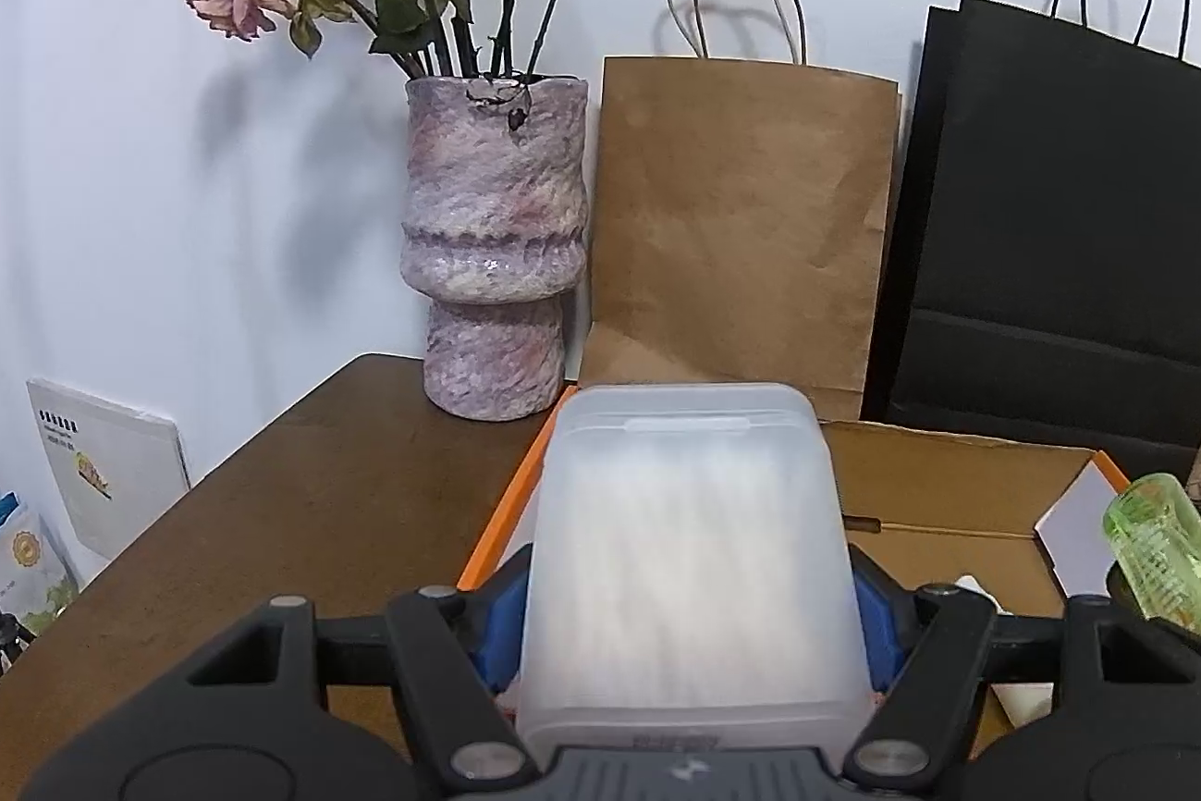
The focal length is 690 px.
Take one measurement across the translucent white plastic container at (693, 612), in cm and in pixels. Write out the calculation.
Actual size ≈ 5.7 cm
Edges: (531, 574), (851, 576)
Size in the image = √((851 - 531)² + (576 - 574)²) = 320 px
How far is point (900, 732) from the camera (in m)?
0.06
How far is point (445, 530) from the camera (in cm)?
37.1
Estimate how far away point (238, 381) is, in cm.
65.2
